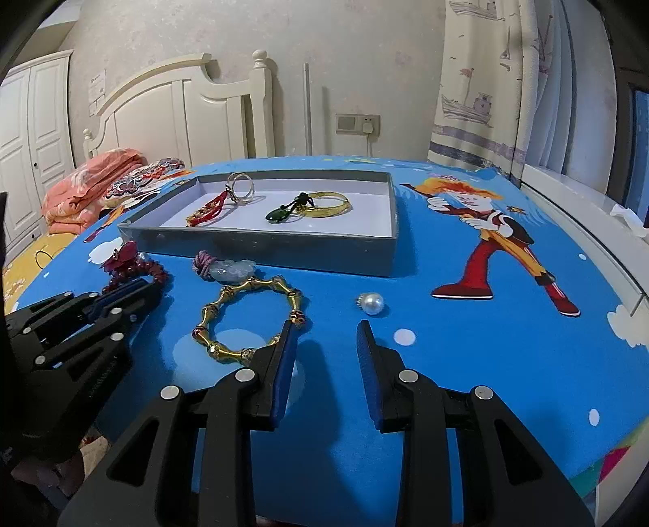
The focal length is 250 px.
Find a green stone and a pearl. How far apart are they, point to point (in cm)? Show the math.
Green stone: at (278, 215), depth ≈ 25.0 cm
Pearl: at (370, 303), depth ≈ 14.6 cm
Difference across the image ≈ 10.6 cm
Depth difference = 25.0 - 14.6 = 10.4 cm
Distance = √(difference across the image² + depth difference²) = √(10.6² + 10.4²) = 14.8 cm
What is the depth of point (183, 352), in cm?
12.7
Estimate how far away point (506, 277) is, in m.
0.17
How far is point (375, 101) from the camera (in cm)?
81.1
